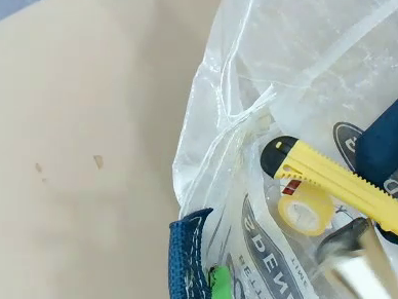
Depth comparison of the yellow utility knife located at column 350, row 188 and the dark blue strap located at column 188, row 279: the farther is the yellow utility knife.
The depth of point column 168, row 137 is 0.343 m.
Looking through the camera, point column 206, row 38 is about 0.360 m away.
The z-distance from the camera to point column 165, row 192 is 0.335 m.
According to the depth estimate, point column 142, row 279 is 0.321 m from the camera.
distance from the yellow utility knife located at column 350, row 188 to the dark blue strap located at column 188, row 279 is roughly 0.160 m
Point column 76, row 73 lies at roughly 0.347 m from the camera.
